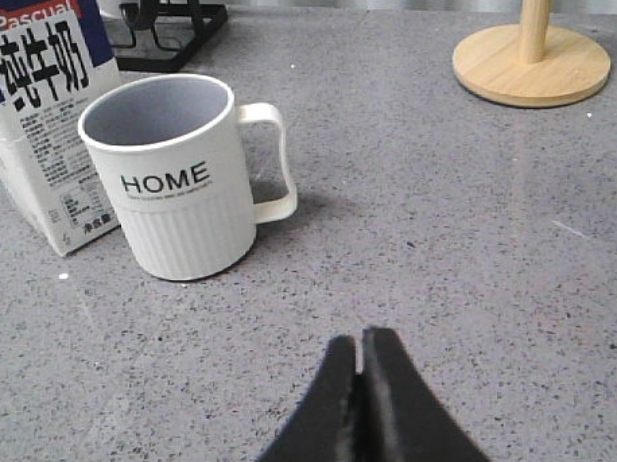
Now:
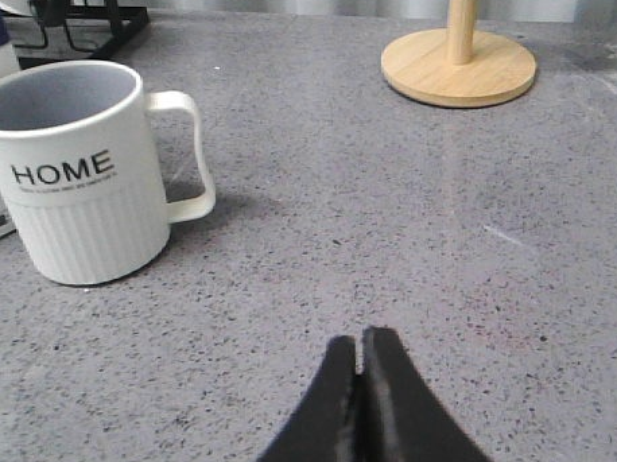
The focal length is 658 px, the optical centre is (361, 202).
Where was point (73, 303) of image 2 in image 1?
[172, 297]
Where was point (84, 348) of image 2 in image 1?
[184, 340]
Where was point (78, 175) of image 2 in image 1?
[179, 185]
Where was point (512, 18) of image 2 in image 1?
[586, 10]
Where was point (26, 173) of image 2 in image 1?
[133, 182]
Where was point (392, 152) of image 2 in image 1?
[464, 154]
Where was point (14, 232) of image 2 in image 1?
[116, 228]
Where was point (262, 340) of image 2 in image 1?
hidden
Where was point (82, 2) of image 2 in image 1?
[166, 0]
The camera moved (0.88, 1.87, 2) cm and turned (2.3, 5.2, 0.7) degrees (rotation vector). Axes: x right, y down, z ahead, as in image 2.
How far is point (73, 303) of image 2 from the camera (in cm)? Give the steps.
Match in image 1: (172, 297)
Lens distortion: small
With the camera's turn undone = (172, 297) rotated by (-2.3, -5.2, -0.7) degrees = (105, 330)
Disparity in x = 105 - 73 = 32 px
Pixels from centre = 105 - 361 = -256 px
Depth = (focal length × move right - pixels from centre × move ahead) / disparity = (658 × 0.88 - (-256) × 2) / 32 = (579.04 - (-512)) / 32 = 1091.04 / 32 = 34.1 cm
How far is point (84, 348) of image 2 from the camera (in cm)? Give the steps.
Match in image 1: (184, 340)
Lens distortion: small
With the camera's turn undone = (184, 340) rotated by (-2.3, -5.2, -0.7) degrees = (118, 375)
Disparity in x = 118 - 84 = 34 px
Pixels from centre = 118 - 361 = -243 px
Depth = (focal length × move right - pixels from centre × move ahead) / disparity = (658 × 0.88 - (-243) × 2) / 34 = (579.04 - (-486)) / 34 = 1065.04 / 34 = 31.3 cm
